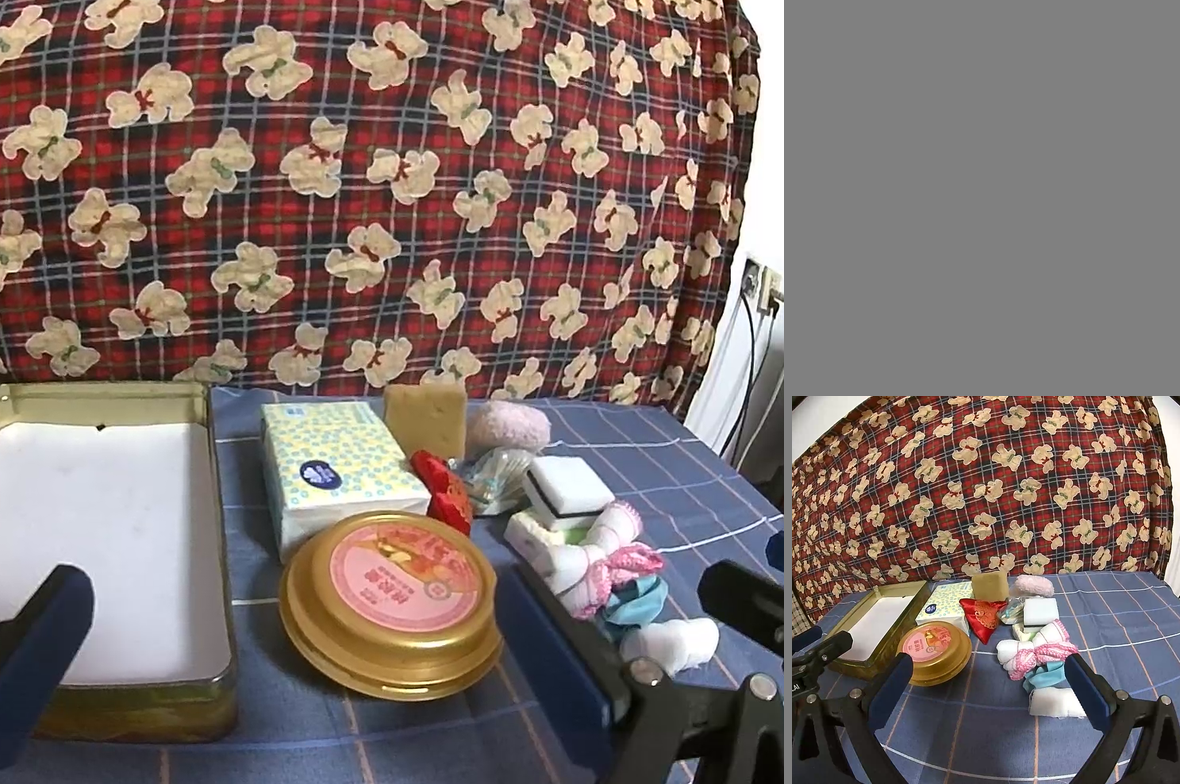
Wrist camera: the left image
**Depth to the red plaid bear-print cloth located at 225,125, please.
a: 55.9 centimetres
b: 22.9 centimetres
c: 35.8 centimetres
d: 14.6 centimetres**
c

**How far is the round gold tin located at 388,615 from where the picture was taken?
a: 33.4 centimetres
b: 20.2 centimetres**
b

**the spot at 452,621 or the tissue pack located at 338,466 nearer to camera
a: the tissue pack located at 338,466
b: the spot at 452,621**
b

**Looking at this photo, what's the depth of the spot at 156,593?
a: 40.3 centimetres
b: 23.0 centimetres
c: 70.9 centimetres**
b

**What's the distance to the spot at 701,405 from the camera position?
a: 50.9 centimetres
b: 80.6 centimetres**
b

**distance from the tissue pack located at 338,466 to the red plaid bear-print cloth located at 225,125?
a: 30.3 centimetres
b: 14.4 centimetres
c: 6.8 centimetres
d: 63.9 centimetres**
a

